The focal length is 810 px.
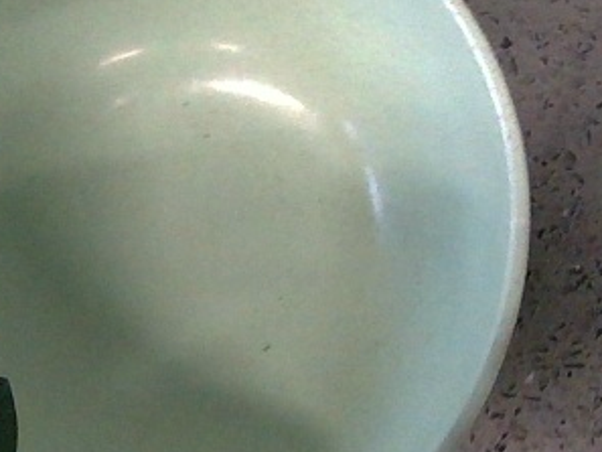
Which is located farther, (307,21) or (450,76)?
(307,21)

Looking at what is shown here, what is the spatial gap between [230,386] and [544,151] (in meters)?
0.083

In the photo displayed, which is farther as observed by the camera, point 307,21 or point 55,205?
point 55,205

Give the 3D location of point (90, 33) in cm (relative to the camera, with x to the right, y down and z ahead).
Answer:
(-4.4, -4.0, 16.7)

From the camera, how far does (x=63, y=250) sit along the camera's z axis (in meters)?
0.182

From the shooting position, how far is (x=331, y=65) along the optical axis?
169 millimetres

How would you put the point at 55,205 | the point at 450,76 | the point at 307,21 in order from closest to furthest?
the point at 450,76 < the point at 307,21 < the point at 55,205

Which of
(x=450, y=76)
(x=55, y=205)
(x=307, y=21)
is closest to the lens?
(x=450, y=76)

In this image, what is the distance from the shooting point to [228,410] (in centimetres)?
17.1

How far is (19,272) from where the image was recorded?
0.179m

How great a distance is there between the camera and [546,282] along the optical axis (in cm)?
16.8

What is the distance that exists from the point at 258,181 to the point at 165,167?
2.2 cm

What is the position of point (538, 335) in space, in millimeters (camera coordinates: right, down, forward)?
(48, 22, 167)

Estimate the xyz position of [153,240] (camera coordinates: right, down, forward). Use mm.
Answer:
(-33, 3, 180)

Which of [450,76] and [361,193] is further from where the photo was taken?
[361,193]

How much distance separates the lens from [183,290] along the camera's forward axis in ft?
0.582

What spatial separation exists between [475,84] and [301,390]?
76 mm

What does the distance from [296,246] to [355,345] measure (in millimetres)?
25

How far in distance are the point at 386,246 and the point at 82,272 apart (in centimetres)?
6.8

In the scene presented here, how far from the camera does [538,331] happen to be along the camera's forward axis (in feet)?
0.547

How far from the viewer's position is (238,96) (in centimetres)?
18.1

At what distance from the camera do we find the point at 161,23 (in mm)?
168

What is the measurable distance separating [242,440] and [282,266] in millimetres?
38
